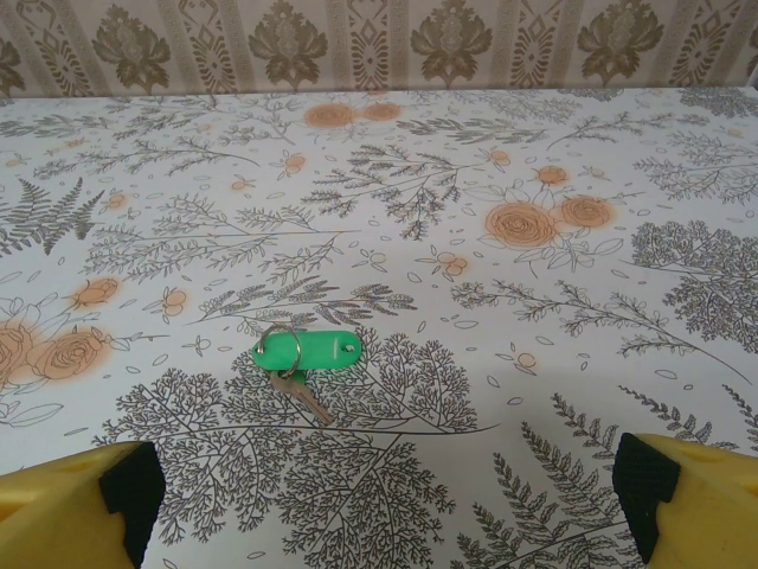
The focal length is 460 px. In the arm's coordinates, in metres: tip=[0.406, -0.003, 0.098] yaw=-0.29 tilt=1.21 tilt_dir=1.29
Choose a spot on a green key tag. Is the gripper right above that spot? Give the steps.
Green key tag: at (325, 350)
Spot straight below the gripper: (397, 567)
Offset right in the picture ≈ -0.030 m
Offset up in the picture ≈ 0.085 m
Picture right, in the arm's axes = (cos(yaw), sin(yaw)) = (cos(-0.29), sin(-0.29)) = (0.958, -0.286)
Picture up, in the arm's axes = (-sin(yaw), cos(yaw)) = (0.286, 0.958)
Move = offset right · picture right + offset up · picture up = -0.030 · (0.958, -0.286) + 0.085 · (0.286, 0.958) = (-0.004, 0.090) m
Target = tip + move = (0.406, -0.003) + (-0.004, 0.090) = (0.402, 0.087) m
Distance to move = √((-0.004)² + 0.090²) = 0.090 m
Lined up (within 0.02 m)? 0.090 ≥ 0.02, so no
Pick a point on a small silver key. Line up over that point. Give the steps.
Small silver key: at (288, 385)
Spot straight below the gripper: (397, 567)
Offset right in the picture ≈ -0.045 m
Offset up in the picture ≈ 0.070 m
Picture right, in the arm's axes = (cos(yaw), sin(yaw)) = (cos(-0.29), sin(-0.29)) = (0.958, -0.286)
Picture up, in the arm's axes = (-sin(yaw), cos(yaw)) = (0.286, 0.958)
Move = offset right · picture right + offset up · picture up = -0.045 · (0.958, -0.286) + 0.070 · (0.286, 0.958) = (-0.023, 0.080) m
Target = tip + move = (0.406, -0.003) + (-0.023, 0.080) = (0.383, 0.077) m
Distance to move = √((-0.023)² + 0.080²) = 0.083 m
Lined up before moving (within 0.02 m)? 0.083 ≥ 0.02, so no
